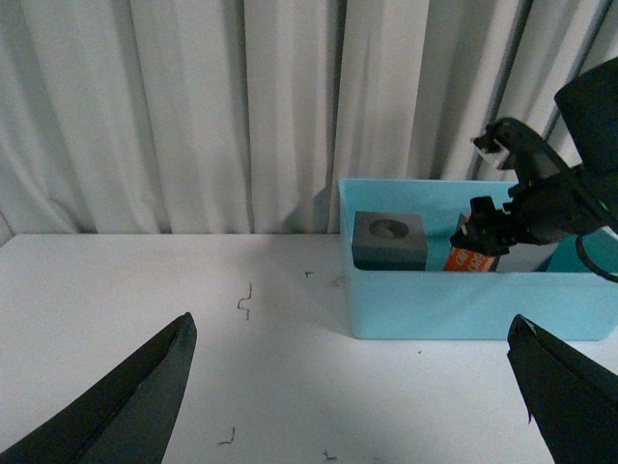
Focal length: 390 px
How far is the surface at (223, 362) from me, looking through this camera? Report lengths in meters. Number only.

0.412

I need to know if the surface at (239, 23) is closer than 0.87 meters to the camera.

Yes

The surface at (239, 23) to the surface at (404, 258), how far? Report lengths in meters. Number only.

0.339

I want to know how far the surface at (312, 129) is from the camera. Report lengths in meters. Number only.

0.527

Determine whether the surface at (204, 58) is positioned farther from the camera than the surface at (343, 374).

Yes

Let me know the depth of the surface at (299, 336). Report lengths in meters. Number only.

0.447

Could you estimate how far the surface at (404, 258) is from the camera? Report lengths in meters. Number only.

0.442

